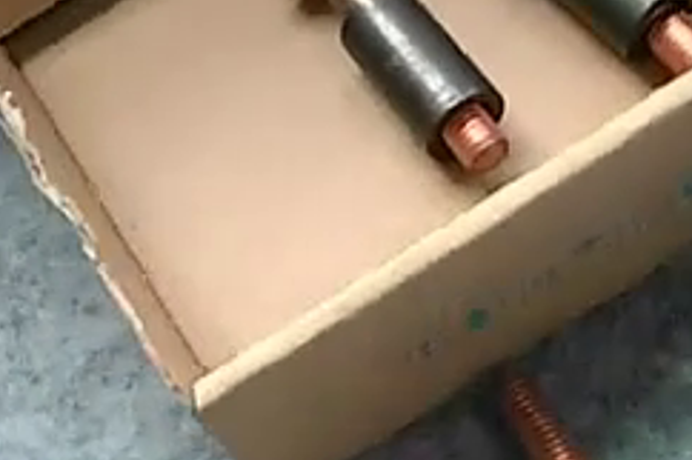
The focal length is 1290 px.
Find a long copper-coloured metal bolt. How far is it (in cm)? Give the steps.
Pixel: (393, 38)
Edge pixels: (360, 64), (421, 8)
Span in pixels = √((421 − 360)² + (64 − 8)²) = 83 px
Actual span ≈ 1.6 cm
Distance = focal length × actual span / span in pixels = 1290 × 1.6 / 83 = 24.9 cm
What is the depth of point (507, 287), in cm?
21.2
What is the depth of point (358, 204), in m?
0.259
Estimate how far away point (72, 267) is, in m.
0.273
